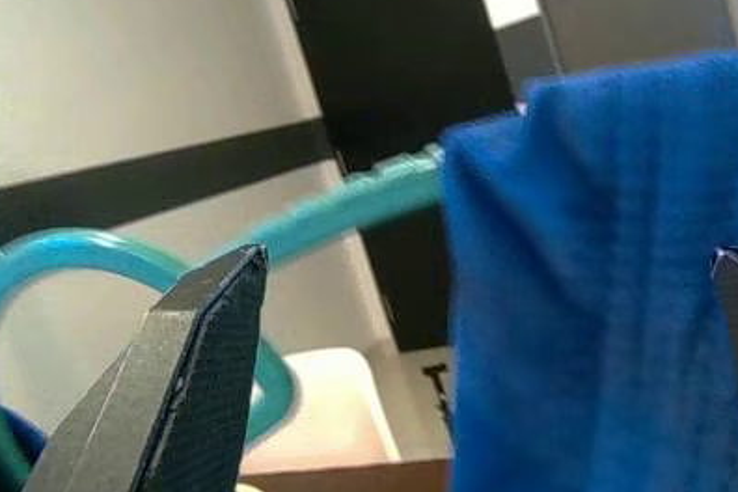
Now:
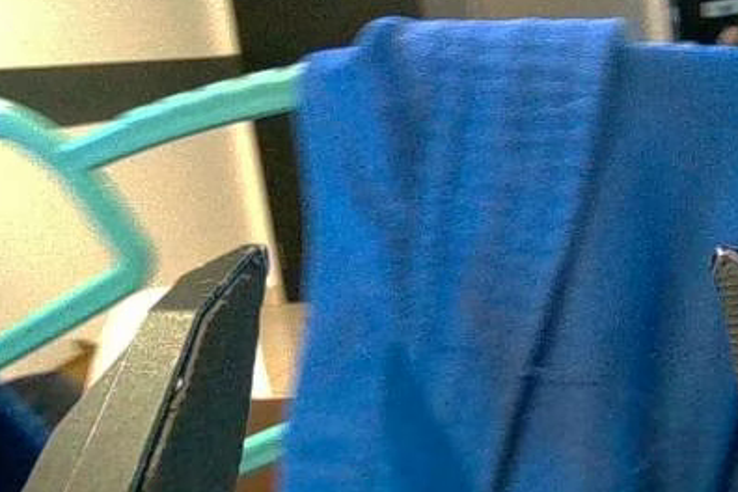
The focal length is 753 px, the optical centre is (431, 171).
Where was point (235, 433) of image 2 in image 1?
on the gripper
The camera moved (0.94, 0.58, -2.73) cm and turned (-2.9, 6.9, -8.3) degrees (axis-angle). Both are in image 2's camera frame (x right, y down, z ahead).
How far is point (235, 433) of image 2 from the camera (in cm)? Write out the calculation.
In image 1: it moves with the camera, so can't triangulate
Depth ~ 9.3 cm
